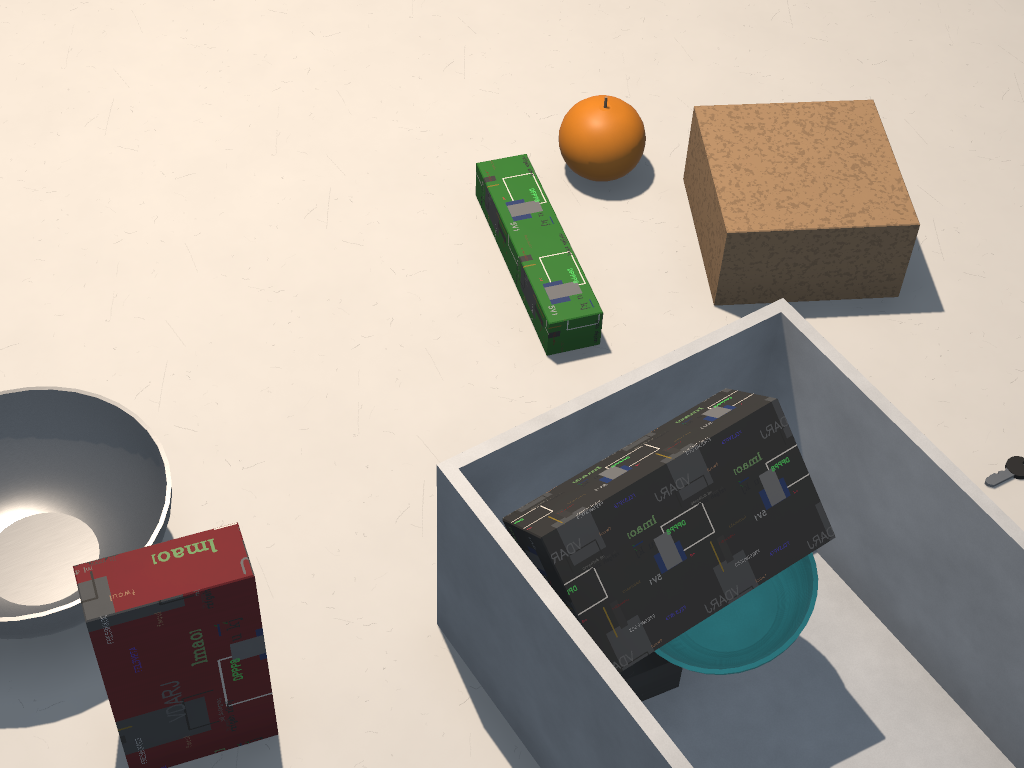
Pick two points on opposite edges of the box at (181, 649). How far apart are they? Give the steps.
True span ≈ 9.1 cm
Edges: (100, 671), (262, 629)
Apparent span = √((262 − 100)² + (671 − 629)²) = 167 px
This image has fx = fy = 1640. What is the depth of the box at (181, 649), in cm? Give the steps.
Distance from the camera = focal length × true span ÷ apparent span = 1640 × 9.1 ÷ 167 = 89.4 cm
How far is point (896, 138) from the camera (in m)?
1.421
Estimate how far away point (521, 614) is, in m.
0.930
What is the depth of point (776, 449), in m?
0.950
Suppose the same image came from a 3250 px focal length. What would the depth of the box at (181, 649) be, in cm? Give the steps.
Distance from the camera = focal length × true span ÷ apparent span = 3250 × 9.1 ÷ 167 = 177.1 cm
